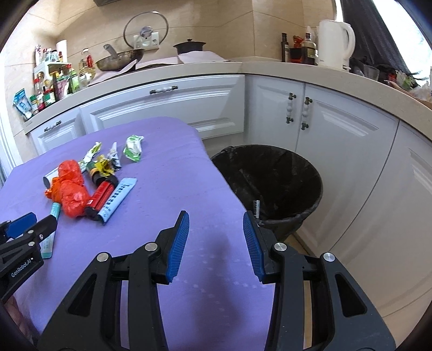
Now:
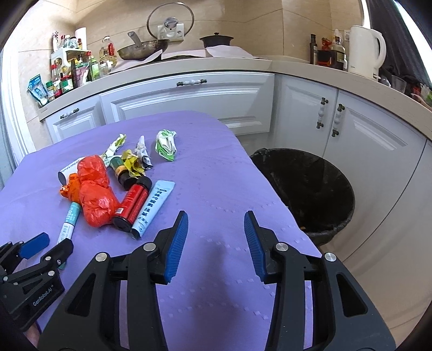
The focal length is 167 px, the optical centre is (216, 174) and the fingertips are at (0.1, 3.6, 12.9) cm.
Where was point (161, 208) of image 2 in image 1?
[123, 199]
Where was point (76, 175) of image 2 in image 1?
[57, 178]
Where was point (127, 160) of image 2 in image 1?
[98, 163]
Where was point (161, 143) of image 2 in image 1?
[128, 147]
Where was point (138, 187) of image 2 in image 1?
[106, 183]
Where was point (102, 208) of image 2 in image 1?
[76, 201]
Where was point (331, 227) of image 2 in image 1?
[295, 214]
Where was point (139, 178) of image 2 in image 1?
[108, 177]
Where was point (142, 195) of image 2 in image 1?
[108, 189]
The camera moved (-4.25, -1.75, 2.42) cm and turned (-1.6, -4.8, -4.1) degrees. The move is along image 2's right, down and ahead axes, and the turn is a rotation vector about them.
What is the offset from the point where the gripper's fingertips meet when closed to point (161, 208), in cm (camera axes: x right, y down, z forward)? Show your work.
Match in image 1: (123, 199)
Lens distortion: too large to triangulate
Depth by eye ≈ 17.2 cm
Right of the camera ≈ -6.0 cm
Down from the camera ≈ 3.7 cm
From the fingertips = (right, down, depth) - fingertips = (-6.0, 3.7, 17.2) - (0.1, 3.6, 12.9) = (-6.1, 0.1, 4.3) cm
Would the fingertips close on that exact spot? no
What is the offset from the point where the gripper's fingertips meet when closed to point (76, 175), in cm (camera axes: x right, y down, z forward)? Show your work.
Match in image 1: (57, 178)
Lens distortion: too large to triangulate
Depth by eye ≈ 17.3 cm
Right of the camera ≈ -19.7 cm
Down from the camera ≈ 0.1 cm
From the fingertips = (right, down, depth) - fingertips = (-19.7, 0.1, 17.3) - (0.1, 3.6, 12.9) = (-19.8, -3.5, 4.4) cm
Would the fingertips close on that exact spot? no
